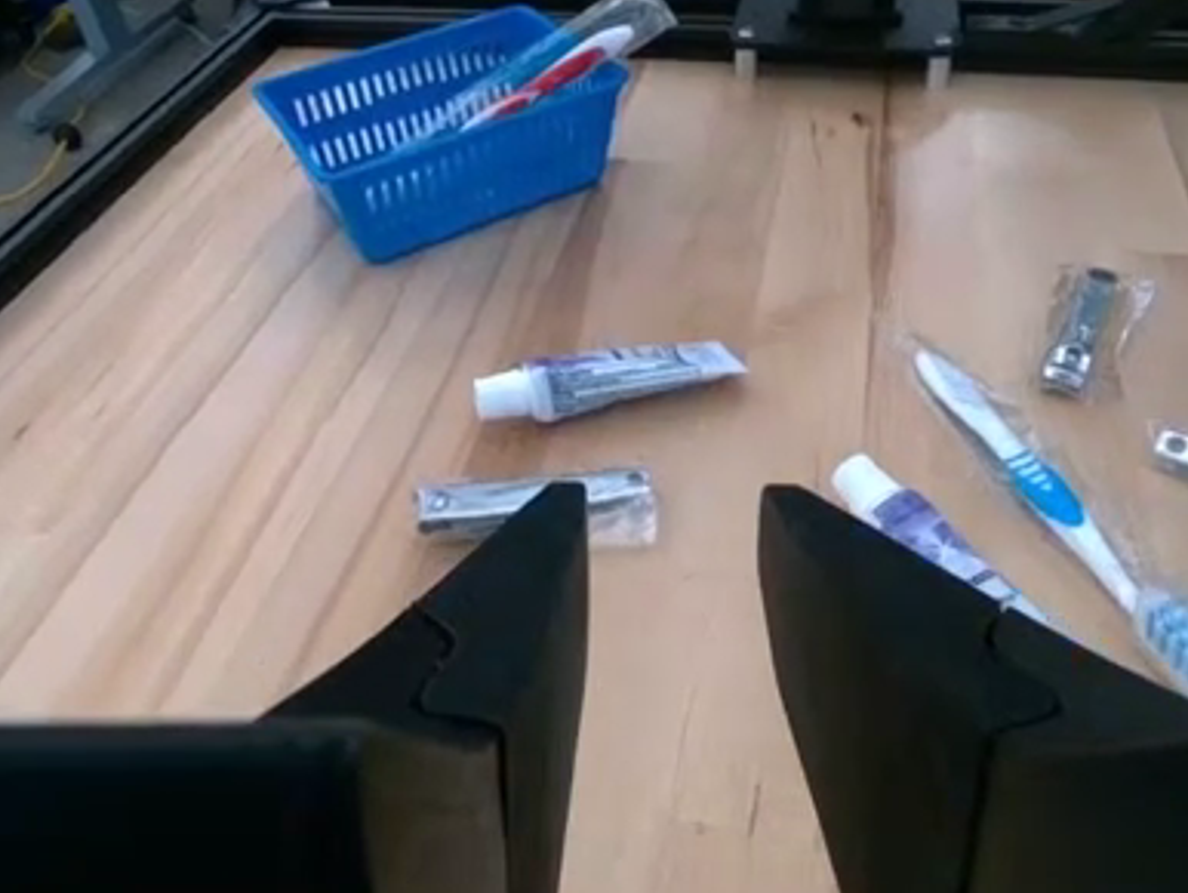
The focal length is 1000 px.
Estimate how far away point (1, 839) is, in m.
0.036
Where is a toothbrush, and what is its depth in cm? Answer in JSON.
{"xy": [1041, 494], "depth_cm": 32.8}
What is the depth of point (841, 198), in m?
0.473
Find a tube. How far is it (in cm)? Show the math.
Pixel: (610, 377)
Edges: (474, 402), (735, 359)
Apparent size = √((735 − 474)² + (402 − 359)²) = 265 px
True size ≈ 10.1 cm
Depth = focal length × true size ÷ apparent size = 1000 × 10.1 ÷ 265 = 38.1 cm
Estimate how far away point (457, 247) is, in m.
0.468
